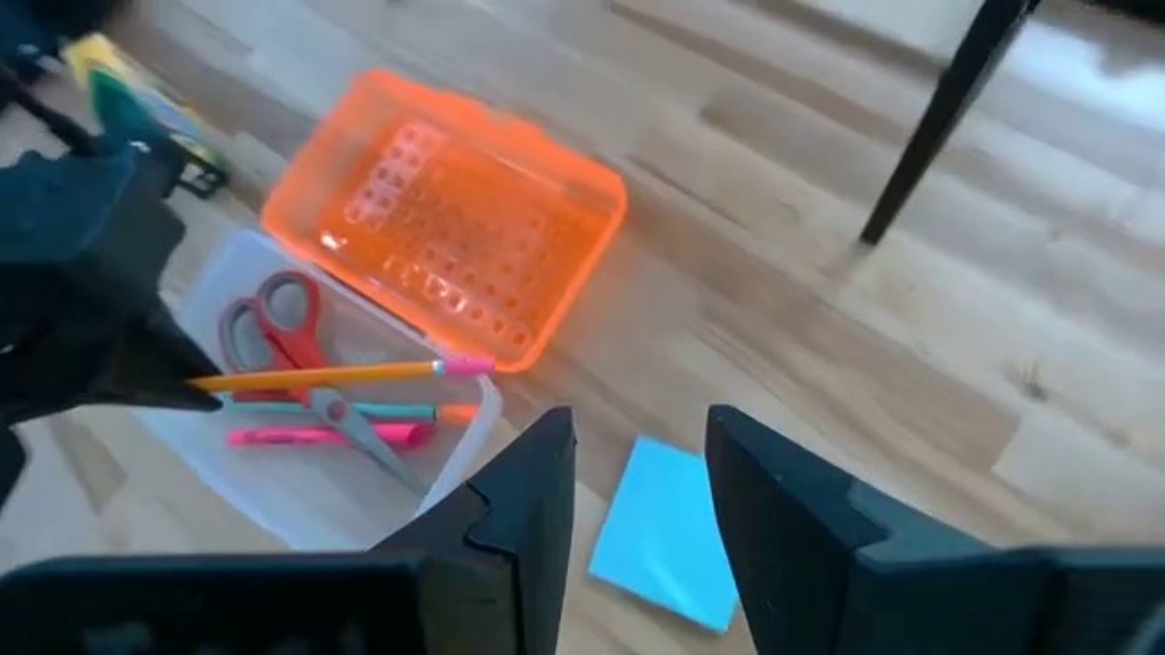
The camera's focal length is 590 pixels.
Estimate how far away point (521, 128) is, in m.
0.40
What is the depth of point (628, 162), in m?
0.38
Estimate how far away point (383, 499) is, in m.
0.35
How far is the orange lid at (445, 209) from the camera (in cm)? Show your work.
Real span ≈ 15.4 cm
Edges: (385, 307), (504, 115)
Apparent span = √((504 - 385)² + (307 - 115)²) = 226 px
Depth = focal length · real span / apparent span = 590 · 15.4 / 226 = 40.2 cm
